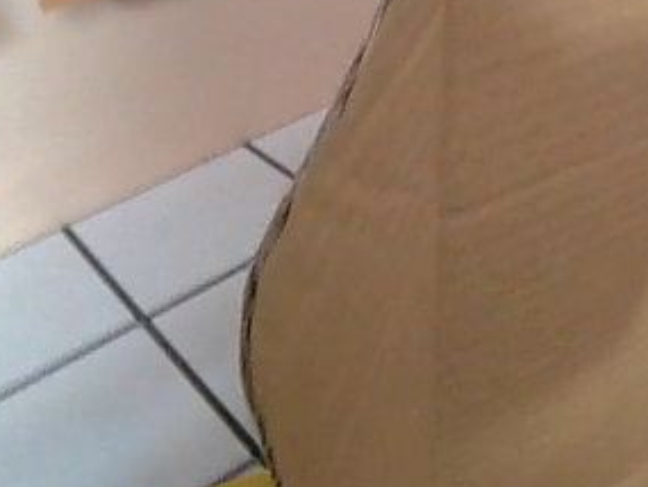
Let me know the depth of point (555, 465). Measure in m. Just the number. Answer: 0.173
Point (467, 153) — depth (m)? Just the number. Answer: 0.110
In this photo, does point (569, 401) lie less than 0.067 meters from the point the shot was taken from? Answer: no
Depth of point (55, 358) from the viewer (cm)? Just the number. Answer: 37.9
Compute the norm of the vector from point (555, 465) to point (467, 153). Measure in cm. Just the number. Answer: 8.8
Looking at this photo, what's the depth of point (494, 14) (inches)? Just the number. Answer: 3.9
